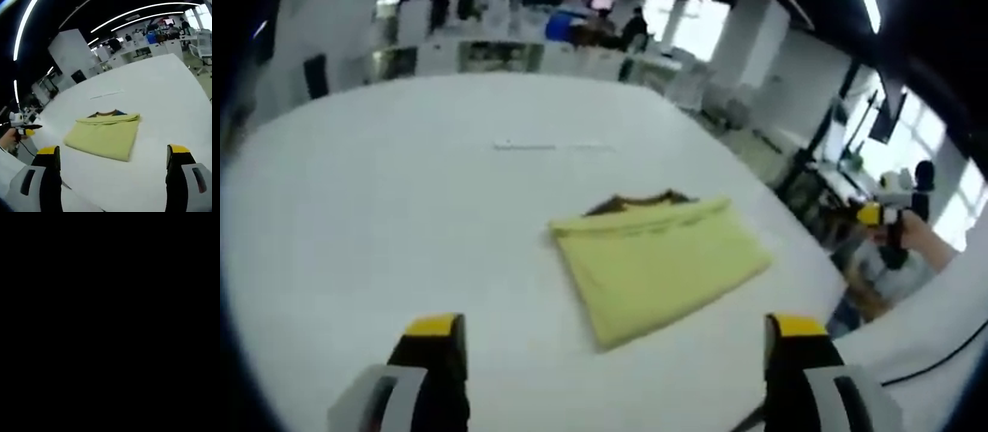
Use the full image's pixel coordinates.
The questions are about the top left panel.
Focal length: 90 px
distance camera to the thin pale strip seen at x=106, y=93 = 661 millimeters
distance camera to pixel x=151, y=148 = 229 millimeters
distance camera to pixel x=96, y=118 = 469 millimeters
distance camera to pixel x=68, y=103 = 976 millimeters
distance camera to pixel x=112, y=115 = 434 millimeters
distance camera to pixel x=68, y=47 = 2551 millimeters
